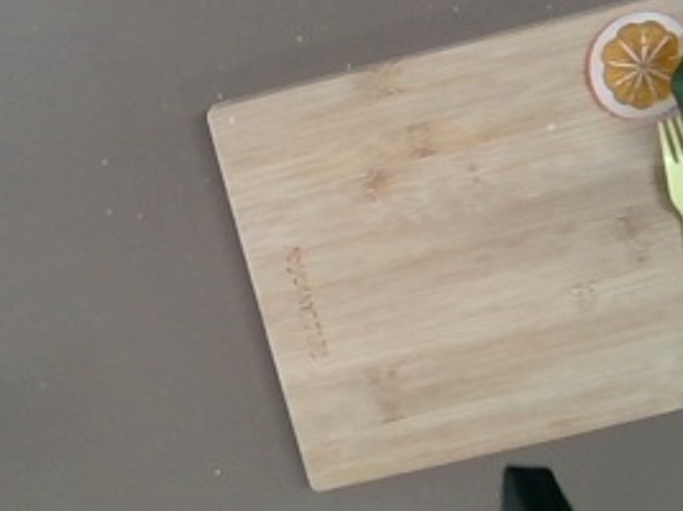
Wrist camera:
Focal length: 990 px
Seen from the camera, pixel 487,507 lies at a depth of 0.629 metres.
Seen from the camera, pixel 497,343 lies at a depth of 0.581 metres.
The vector from pixel 520,491 to pixel 103,289 has a length of 0.462 metres.
Pixel 520,491 is at a depth of 0.145 metres.
From the viewpoint of this photo, pixel 448,83 is 0.533 metres away.
Relative to the camera, pixel 231,315 sits at a depth of 0.584 metres.
